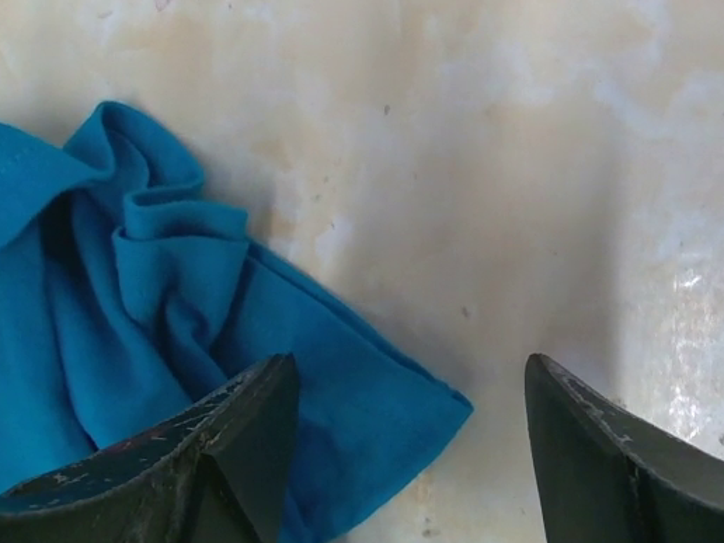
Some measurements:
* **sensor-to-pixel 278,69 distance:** 15.9 cm
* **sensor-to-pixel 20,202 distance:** 14.3 cm
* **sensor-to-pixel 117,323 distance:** 14.8 cm
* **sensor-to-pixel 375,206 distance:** 15.6 cm
